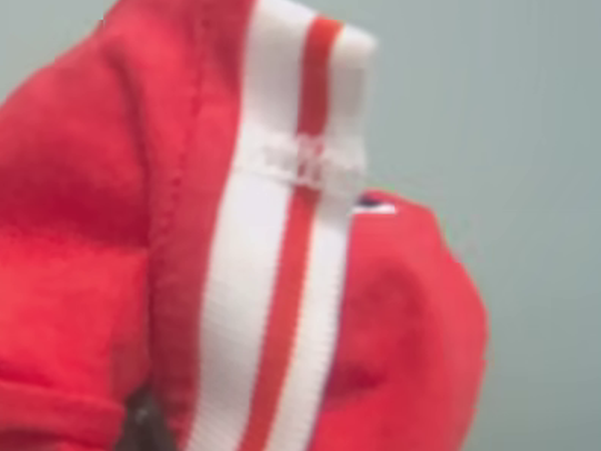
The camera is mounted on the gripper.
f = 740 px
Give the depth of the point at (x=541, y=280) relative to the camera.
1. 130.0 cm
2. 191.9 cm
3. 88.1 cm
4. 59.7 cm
4
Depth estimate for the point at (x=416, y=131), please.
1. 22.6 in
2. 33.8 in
1
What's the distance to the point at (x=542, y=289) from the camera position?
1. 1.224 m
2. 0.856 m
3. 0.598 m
3
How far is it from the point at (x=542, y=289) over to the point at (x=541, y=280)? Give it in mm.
7 mm
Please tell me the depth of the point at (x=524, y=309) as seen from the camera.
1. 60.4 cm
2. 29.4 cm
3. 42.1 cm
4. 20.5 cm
1
